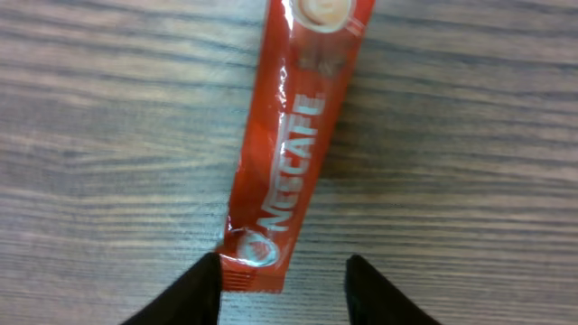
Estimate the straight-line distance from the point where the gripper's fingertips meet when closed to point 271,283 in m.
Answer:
0.009

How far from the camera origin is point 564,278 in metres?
0.119

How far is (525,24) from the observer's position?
89 millimetres

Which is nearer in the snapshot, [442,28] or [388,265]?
[442,28]

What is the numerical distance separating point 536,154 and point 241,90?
0.106m

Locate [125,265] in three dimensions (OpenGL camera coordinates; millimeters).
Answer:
(-70, -46, -126)

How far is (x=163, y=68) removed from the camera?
3.86 inches

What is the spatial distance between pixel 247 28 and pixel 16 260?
0.141 m

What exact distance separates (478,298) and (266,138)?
0.116m

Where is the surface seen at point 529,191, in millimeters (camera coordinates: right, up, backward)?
(90, -11, -107)

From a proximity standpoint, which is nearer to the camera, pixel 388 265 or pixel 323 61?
pixel 323 61

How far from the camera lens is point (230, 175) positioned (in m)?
0.110

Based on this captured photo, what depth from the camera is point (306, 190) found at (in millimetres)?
90

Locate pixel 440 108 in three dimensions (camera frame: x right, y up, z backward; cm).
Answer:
(5.2, 1.8, -9.9)

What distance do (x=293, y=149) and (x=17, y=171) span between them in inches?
4.36

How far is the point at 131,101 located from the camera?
4.02 inches

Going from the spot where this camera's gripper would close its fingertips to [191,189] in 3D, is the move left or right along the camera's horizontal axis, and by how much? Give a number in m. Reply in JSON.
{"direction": "left", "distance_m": 0.036}

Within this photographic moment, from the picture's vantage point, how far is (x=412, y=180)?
10.8 centimetres

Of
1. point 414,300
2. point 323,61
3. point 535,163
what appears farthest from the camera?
point 414,300

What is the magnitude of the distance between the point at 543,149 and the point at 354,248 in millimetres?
76

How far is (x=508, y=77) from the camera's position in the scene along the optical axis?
0.310 ft

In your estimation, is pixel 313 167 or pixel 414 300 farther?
pixel 414 300

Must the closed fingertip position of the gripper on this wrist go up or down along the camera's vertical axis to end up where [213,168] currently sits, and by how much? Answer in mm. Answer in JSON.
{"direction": "up", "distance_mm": 32}

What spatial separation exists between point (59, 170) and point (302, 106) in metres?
0.099

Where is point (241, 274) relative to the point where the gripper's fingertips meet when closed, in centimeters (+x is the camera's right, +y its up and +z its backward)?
(-1.4, -0.2, 0.0)

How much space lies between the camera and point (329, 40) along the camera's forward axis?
7.8 centimetres

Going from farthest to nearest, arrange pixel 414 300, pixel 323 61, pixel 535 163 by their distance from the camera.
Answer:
pixel 414 300
pixel 535 163
pixel 323 61
